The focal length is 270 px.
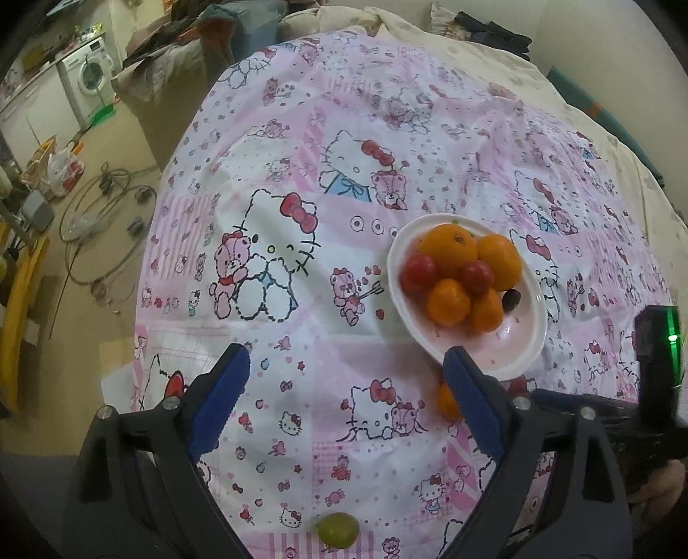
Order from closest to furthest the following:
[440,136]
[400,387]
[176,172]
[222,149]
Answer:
1. [400,387]
2. [176,172]
3. [222,149]
4. [440,136]

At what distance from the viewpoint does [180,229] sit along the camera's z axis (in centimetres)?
25.7

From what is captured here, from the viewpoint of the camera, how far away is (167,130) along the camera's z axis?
0.551 m

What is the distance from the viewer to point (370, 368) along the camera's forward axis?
0.212m

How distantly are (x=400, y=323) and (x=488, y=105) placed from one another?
52.4 cm

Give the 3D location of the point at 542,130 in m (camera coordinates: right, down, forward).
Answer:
(0.536, -0.396, 0.489)

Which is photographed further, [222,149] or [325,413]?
[222,149]

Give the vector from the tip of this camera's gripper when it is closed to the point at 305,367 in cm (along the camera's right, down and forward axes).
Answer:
(-3.1, 3.6, 6.4)

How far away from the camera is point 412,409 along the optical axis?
0.202 m

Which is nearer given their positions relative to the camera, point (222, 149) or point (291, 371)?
point (291, 371)

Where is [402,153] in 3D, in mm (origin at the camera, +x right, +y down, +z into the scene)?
(81, -174, 341)

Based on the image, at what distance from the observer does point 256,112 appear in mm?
316

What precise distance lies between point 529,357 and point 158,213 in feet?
1.400

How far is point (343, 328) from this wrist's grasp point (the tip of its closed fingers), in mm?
89

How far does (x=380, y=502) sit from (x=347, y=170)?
1.136ft

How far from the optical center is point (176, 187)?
26.0cm

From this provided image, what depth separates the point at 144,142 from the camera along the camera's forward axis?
102.8cm

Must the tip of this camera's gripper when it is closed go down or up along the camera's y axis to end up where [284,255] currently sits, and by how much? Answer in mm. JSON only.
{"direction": "up", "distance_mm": 54}

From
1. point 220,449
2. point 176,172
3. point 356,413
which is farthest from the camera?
point 176,172

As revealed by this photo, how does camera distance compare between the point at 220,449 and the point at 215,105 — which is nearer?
the point at 220,449

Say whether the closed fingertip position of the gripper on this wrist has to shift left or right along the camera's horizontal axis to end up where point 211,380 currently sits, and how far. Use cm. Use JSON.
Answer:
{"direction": "left", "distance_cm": 4.7}

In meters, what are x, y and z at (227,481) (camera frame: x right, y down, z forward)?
(-0.089, 0.154, 0.139)

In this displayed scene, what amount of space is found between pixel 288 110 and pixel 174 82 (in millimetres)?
421

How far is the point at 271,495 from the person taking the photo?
0.464 feet

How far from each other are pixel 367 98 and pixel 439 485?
51.3 centimetres

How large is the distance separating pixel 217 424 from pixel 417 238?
0.822 feet

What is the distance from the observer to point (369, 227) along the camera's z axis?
0.270 m
